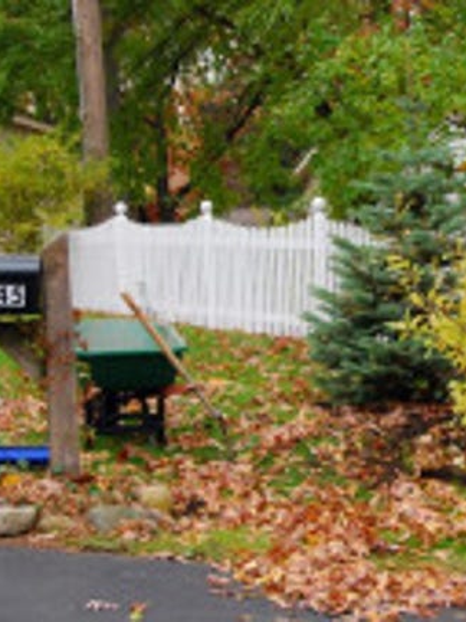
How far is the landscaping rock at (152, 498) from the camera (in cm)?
985.2
